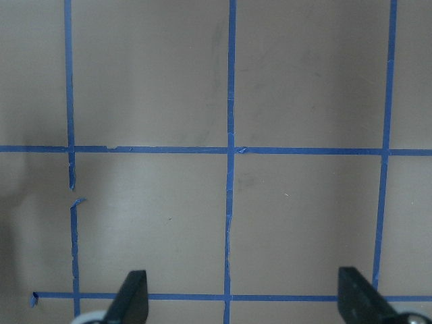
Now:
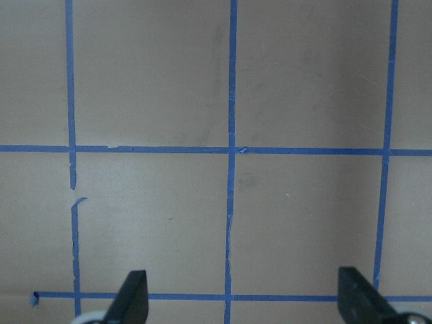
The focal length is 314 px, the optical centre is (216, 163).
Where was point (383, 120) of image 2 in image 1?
[382, 120]
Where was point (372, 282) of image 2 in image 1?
[371, 282]
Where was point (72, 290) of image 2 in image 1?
[71, 290]
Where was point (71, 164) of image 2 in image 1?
[70, 164]
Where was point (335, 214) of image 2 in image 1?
[335, 214]
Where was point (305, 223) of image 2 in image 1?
[304, 223]
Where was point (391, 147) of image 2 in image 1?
[390, 147]
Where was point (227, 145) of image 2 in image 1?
[226, 145]
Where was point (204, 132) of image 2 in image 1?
[203, 132]
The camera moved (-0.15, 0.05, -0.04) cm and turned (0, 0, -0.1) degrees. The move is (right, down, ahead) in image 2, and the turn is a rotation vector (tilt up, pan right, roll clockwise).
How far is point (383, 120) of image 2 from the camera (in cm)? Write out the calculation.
Match in image 1: (382, 120)
Lens distortion: small
With the camera's turn undone = (382, 120) rotated by (0, 0, 0.1) degrees = (382, 120)
Disparity in x = 382 - 383 = -1 px, too small to triangulate
Estimated depth ≈ 47.4 cm
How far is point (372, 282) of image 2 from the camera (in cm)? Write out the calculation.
Match in image 1: (371, 282)
Lens distortion: small
With the camera's turn undone = (371, 282) rotated by (0, 0, 0.1) degrees = (371, 282)
Disparity in x = 371 - 372 = -1 px, too small to triangulate
Estimated depth ≈ 50.2 cm
